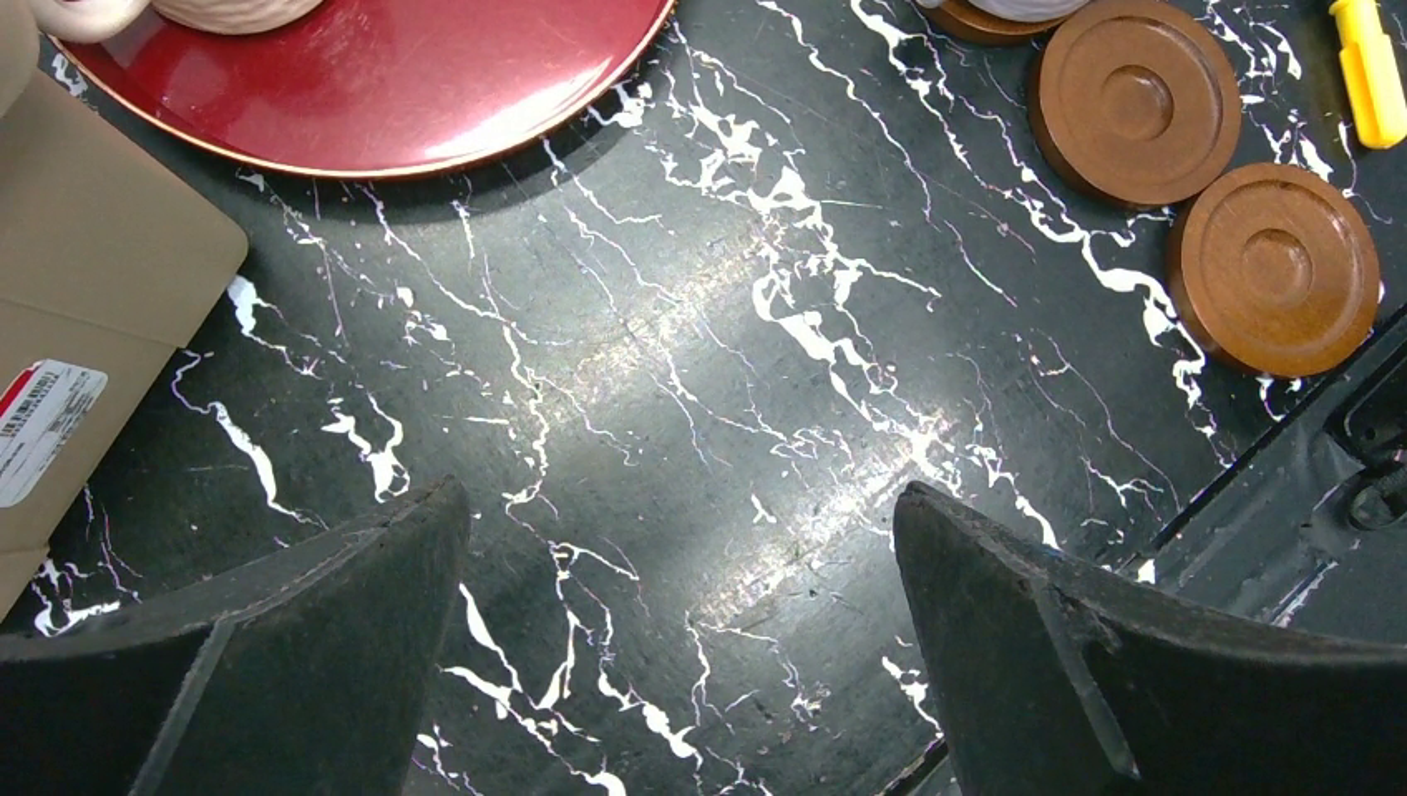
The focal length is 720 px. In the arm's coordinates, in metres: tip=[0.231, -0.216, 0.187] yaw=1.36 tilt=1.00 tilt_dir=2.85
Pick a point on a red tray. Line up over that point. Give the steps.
Red tray: pixel (397, 87)
Going straight down, the gripper lands at: (635, 491)
Offset right in the image ≈ -0.110 m
Offset up in the image ≈ 0.179 m
Image right, in the arm's axes = (cos(yaw), sin(yaw)) = (cos(1.36), sin(1.36)) = (0.209, 0.978)
Image up, in the arm's axes = (-sin(yaw), cos(yaw)) = (-0.978, 0.209)
Move = offset right × image right + offset up × image up = -0.110 × (0.209, 0.978) + 0.179 × (-0.978, 0.209) = (-0.198, -0.070) m
New position = tip + move = (0.231, -0.216) + (-0.198, -0.070) = (0.033, -0.286) m
Length of the move = √((-0.198)² + (-0.070)²) = 0.210 m
Lined up to begin with (within 0.02 m)? 0.210 ≥ 0.02, so no
